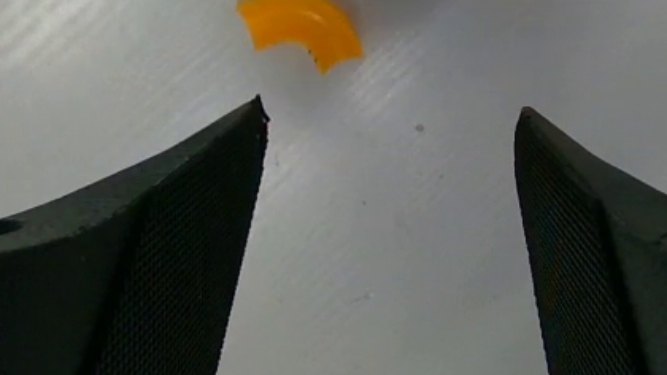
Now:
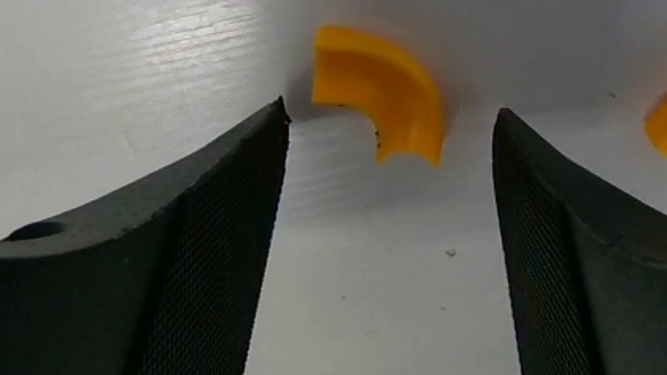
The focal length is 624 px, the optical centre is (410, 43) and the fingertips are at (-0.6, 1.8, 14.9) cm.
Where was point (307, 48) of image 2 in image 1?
[233, 16]
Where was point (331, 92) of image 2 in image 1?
[264, 40]
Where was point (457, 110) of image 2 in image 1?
[359, 11]
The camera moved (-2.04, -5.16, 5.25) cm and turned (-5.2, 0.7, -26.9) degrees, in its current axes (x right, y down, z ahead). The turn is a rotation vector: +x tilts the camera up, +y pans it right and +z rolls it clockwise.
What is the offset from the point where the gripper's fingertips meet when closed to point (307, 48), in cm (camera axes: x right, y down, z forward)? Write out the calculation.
Match in image 1: (233, 16)
Lens distortion: small
Corrected for the turn = (233, 16) rotated by (5.2, -0.7, 26.9) degrees = (268, -120)
Shift in y = -120 - 48 = -168 px
Pixels from centre = -120 - 43 = -163 px
Depth = (focal length * move down - pixels from centre * move ahead) / shift = (624 * (-5.16) - (-163) * 5.25) / (-168) = (-3219.84 - (-855.75)) / (-168) = -2364.09 / (-168) = 14.1 cm
Right of the camera = (x - centre x) * depth / focal length = (307 - 410) * 14.1 / 624 = -2.3 cm
Down from the camera = (y - centre y) * depth / focal length = (48 - 43) * 14.1 / 624 = 0.1 cm
Offset = (right, down, depth) - fingertips = (-2.3, 0.1, 14.1) - (-0.6, 1.8, 14.9) = (-1.7, -1.7, -0.8) cm
Would closing now pinch that exact spot? maybe
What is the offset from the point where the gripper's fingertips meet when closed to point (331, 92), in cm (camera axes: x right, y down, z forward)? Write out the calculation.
Match in image 1: (264, 40)
Lens distortion: small
Corrected for the turn = (264, 40) rotated by (5.2, -0.7, 26.9) degrees = (285, -83)
Shift in y = -83 - 92 = -175 px
Pixels from centre = -83 - 43 = -126 px
Depth = (focal length * move down - pixels from centre * move ahead) / shift = (624 * (-5.16) - (-126) * 5.25) / (-175) = (-3219.84 - (-661.5)) / (-175) = -2558.34 / (-175) = 14.6 cm
Right of the camera = (x - centre x) * depth / focal length = (331 - 410) * 14.6 / 624 = -1.8 cm
Down from the camera = (y - centre y) * depth / focal length = (92 - 43) * 14.6 / 624 = 1.1 cm
Offset = (right, down, depth) - fingertips = (-1.8, 1.1, 14.6) - (-0.6, 1.8, 14.9) = (-1.2, -0.7, -0.3) cm
Would closing now pinch that exact spot? yes
